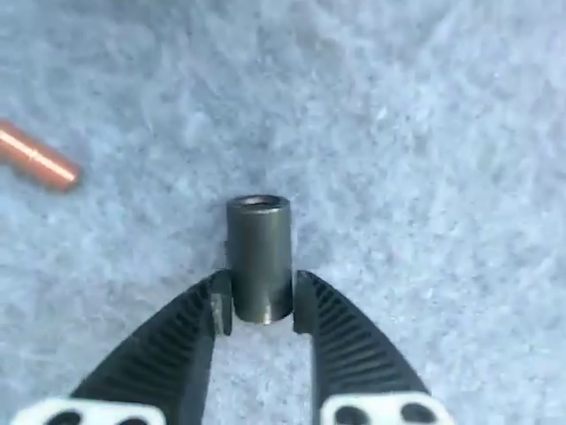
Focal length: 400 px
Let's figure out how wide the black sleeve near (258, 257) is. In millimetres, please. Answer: 18 mm
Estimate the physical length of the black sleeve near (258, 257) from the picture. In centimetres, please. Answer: 3.7 cm
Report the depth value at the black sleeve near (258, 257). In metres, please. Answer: 0.108 m
